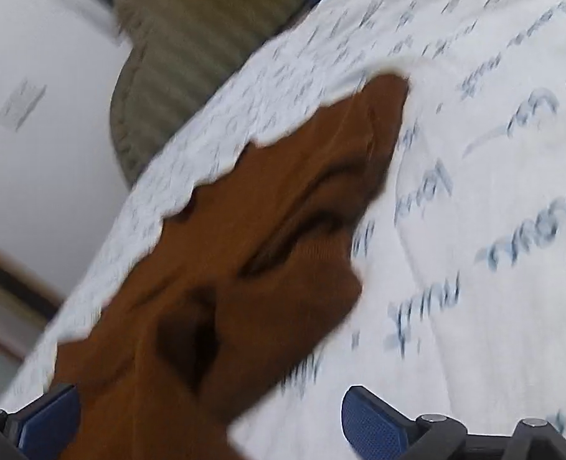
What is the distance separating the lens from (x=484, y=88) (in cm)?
22.1

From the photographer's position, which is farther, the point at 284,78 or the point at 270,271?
the point at 284,78

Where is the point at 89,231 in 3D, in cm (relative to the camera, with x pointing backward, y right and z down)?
(-149.1, -65.9, -0.2)

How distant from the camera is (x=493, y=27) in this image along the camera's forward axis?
0.813 feet

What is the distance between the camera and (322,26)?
644 mm

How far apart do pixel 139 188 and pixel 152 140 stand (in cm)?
56.4

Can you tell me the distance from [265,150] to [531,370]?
0.374 metres

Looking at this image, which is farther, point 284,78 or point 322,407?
point 284,78

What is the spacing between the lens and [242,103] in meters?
0.770

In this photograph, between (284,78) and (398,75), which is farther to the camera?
(284,78)

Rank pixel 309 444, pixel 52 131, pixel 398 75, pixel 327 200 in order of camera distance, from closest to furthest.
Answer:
pixel 309 444 < pixel 327 200 < pixel 398 75 < pixel 52 131

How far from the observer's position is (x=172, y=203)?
0.655 m

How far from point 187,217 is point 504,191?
0.403m

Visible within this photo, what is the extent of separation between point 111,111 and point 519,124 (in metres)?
1.462

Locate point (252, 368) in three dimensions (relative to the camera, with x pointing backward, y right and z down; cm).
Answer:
(-20.0, -1.3, 6.2)

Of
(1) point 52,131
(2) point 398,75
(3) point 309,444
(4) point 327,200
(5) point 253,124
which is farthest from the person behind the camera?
(1) point 52,131

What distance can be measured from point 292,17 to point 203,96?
45.2cm

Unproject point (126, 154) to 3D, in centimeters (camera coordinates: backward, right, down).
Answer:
(-145.5, -50.7, -25.7)

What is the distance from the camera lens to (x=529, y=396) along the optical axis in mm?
108

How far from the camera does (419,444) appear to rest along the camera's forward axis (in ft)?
0.255

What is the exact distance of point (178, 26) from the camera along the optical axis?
144.2 cm

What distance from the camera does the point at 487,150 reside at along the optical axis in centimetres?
19.0

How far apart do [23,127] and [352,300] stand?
1.521 m
